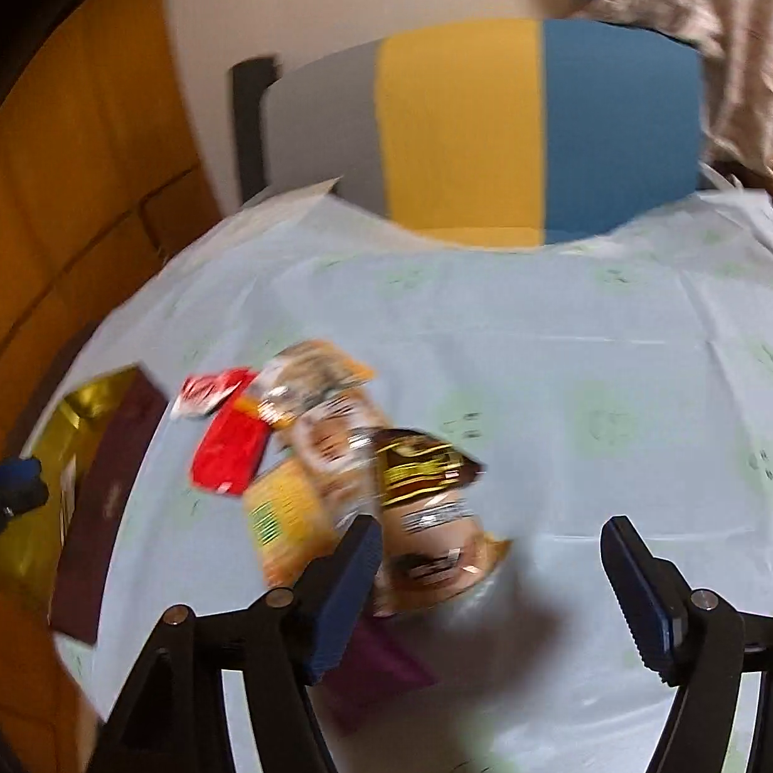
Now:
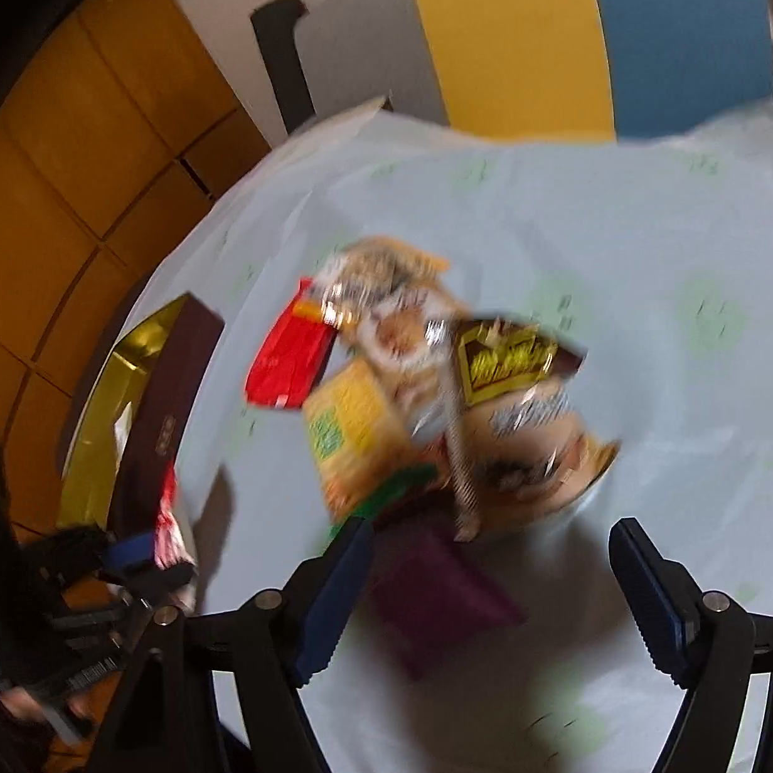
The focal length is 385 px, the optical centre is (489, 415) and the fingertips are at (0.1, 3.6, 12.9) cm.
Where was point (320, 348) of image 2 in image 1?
[257, 443]
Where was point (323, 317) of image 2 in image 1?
[261, 415]
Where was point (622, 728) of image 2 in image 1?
[533, 772]
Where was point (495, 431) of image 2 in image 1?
[407, 528]
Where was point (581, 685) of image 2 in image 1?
[491, 737]
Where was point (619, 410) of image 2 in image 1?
[513, 512]
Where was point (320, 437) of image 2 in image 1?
[260, 524]
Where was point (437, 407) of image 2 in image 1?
[358, 506]
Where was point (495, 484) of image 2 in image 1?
[407, 572]
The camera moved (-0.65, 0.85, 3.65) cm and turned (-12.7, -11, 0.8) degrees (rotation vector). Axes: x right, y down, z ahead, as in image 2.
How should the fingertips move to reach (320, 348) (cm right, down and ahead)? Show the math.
Match in image 1: (257, 443)
Lens distortion: too large to triangulate
Estimated depth ~ 22.9 cm
Right of the camera ~ -10.9 cm
Down from the camera ~ -4.3 cm
Offset = (right, down, depth) - fingertips = (-10.9, -4.3, 22.9) - (0.1, 3.6, 12.9) = (-11.0, -7.9, 10.0) cm
Between the fingers? no
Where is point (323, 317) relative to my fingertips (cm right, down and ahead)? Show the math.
Match in image 1: (261, 415)
Lens distortion: too large to triangulate
Estimated depth ~ 22.7 cm
Right of the camera ~ -10.8 cm
Down from the camera ~ -6.3 cm
Offset = (right, down, depth) - fingertips = (-10.8, -6.3, 22.7) - (0.1, 3.6, 12.9) = (-10.9, -9.9, 9.8) cm
Between the fingers? no
